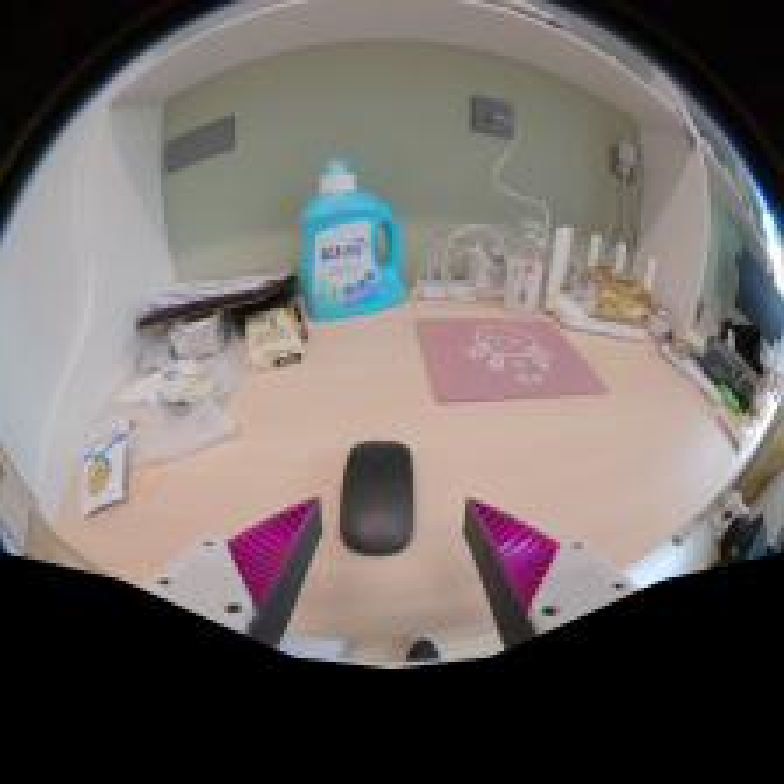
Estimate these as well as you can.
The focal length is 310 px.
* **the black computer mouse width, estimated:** 54mm
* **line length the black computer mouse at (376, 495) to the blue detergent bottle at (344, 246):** 380mm
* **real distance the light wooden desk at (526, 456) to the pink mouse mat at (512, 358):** 178mm
